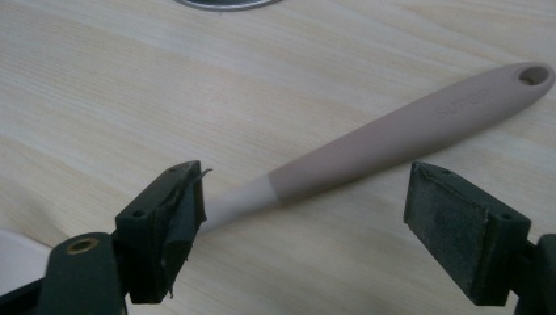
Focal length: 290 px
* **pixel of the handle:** <394, 134>
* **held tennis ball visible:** No.
